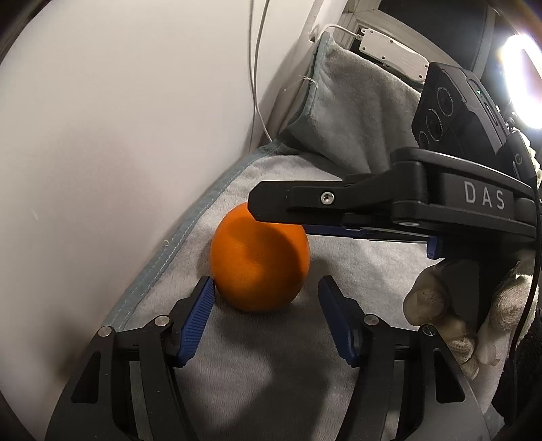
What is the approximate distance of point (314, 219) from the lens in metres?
0.08

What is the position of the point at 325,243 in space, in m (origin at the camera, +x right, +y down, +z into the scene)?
(0.057, 0.017, 0.199)

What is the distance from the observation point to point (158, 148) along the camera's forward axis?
0.10 metres

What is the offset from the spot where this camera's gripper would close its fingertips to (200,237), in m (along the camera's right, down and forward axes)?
(-0.053, -0.025, 0.030)

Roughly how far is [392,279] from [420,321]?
0.12m

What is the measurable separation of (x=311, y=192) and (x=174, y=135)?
93 millimetres

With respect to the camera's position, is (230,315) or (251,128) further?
(251,128)

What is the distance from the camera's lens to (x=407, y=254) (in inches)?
9.24

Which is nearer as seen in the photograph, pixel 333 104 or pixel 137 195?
pixel 137 195

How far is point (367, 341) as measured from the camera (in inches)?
2.53

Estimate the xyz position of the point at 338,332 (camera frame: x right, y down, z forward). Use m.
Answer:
(0.031, 0.046, 0.078)

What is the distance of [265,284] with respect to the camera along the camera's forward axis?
10.7 cm

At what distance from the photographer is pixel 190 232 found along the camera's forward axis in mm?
161

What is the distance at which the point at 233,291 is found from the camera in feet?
0.36

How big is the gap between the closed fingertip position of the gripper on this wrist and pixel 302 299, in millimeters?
38

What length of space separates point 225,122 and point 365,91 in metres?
0.21

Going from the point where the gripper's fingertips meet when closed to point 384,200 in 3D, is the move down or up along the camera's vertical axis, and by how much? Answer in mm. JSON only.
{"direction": "up", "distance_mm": 42}

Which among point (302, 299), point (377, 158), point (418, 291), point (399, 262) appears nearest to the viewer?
point (418, 291)

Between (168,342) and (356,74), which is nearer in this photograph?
(168,342)

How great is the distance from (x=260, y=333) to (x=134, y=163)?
0.406ft

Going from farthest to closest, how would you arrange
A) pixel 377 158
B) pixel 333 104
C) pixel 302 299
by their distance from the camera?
1. pixel 377 158
2. pixel 333 104
3. pixel 302 299

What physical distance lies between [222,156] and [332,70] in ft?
0.66

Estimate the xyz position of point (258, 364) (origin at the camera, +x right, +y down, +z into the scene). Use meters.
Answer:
(-0.005, 0.084, 0.105)

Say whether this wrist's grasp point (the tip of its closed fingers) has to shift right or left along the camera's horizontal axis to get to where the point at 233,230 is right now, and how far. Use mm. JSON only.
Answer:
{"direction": "left", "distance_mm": 18}

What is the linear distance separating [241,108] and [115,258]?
0.584 ft

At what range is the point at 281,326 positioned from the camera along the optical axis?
128mm

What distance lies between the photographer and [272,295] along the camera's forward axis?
10.9 centimetres
